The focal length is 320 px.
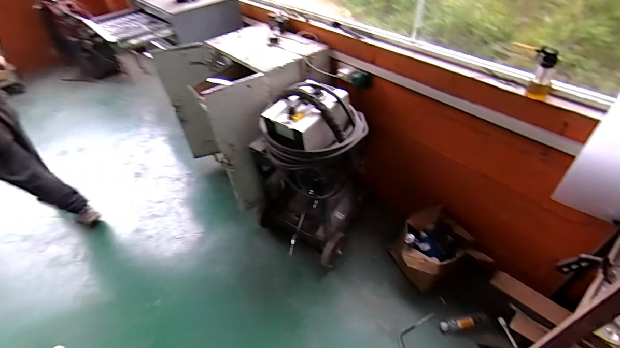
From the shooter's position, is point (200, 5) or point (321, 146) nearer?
point (321, 146)

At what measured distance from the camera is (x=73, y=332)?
153.0 centimetres

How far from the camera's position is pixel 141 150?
2.586 m

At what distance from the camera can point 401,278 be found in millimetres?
1567

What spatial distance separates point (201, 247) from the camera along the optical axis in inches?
72.39

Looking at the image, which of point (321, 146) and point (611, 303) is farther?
point (321, 146)

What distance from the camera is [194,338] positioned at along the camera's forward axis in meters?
1.482

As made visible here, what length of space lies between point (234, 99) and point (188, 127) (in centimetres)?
84.7

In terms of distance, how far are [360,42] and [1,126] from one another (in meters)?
1.834

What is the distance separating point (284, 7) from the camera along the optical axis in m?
1.912

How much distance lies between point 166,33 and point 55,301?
5.389ft

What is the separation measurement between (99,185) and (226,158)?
4.138 feet

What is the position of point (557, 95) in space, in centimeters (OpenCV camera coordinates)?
(75.6, -24.1, 96.5)

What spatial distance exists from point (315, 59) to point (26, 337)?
6.494ft

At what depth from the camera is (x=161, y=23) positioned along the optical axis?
207.1 cm

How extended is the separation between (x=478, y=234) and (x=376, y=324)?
0.620 m

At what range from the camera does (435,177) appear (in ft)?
5.254

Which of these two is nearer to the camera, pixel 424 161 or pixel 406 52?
pixel 406 52

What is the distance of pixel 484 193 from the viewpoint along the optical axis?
4.507ft

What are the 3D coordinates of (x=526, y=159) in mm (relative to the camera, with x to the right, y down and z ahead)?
(776, -51, 1131)

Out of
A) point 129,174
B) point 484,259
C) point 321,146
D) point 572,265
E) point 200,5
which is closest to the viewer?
point 572,265

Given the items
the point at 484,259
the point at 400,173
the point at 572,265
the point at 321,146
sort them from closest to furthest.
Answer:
the point at 572,265, the point at 321,146, the point at 484,259, the point at 400,173

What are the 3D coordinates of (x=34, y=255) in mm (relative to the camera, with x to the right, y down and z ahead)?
(-1626, 482, 1866)
